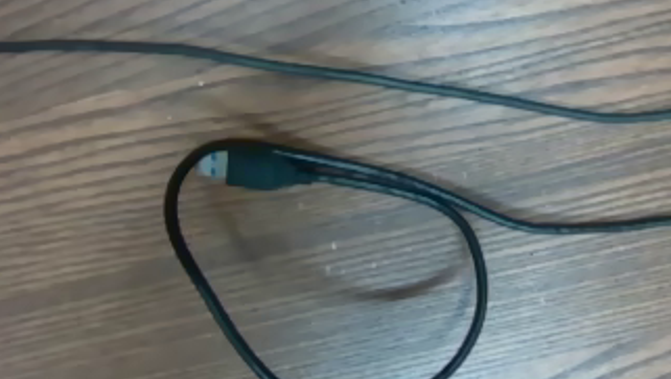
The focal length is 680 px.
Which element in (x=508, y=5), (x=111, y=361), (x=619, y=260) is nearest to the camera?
(x=508, y=5)

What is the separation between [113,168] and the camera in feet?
0.98

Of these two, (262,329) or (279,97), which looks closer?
(279,97)

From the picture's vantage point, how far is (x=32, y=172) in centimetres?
30.0

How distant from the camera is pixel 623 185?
289mm

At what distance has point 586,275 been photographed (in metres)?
0.30

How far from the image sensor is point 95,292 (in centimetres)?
31.0

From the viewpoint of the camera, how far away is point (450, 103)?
0.936 ft

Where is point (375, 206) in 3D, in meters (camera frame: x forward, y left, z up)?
(0.296, -0.018, -0.007)

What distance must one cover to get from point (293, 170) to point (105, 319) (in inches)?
4.33

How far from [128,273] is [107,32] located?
0.334 ft

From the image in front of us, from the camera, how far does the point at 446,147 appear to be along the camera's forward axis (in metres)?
0.29

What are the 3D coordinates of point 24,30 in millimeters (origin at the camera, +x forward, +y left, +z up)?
(288, 123, 63)

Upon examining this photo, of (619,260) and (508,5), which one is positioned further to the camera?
(619,260)

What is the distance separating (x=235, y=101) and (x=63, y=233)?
0.309ft

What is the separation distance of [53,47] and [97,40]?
17mm

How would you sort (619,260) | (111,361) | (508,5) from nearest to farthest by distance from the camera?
(508,5) → (619,260) → (111,361)

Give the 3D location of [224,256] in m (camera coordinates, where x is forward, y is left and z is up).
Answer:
(0.304, 0.047, -0.029)

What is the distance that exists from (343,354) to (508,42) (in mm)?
156

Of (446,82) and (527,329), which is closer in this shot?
(446,82)

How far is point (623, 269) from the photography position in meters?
0.30

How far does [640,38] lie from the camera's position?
0.28 m

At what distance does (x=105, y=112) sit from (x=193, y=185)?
0.05 metres
